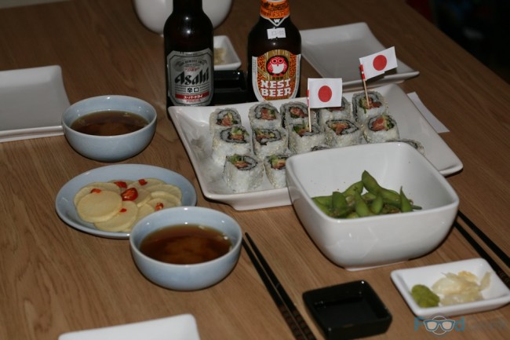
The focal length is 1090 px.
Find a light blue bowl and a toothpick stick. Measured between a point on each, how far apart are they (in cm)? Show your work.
Light blue bowl: at (186, 271), depth ≈ 105.3 cm
Toothpick stick: at (364, 85), depth ≈ 130.0 cm
Gap in the image plane ≈ 27.9 cm
Depth gap = 130.0 − 105.3 = 24.7 cm
Straight-line distance = √(gap in the image plane² + depth gap²) = √(27.9² + 24.7²) = 37.3 cm
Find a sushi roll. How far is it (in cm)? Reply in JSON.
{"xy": [230, 143], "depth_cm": 126.0}
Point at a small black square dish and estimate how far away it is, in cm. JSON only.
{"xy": [229, 87], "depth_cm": 141.7}
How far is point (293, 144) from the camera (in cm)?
128.9
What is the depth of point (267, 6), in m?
1.294
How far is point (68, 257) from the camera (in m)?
1.138
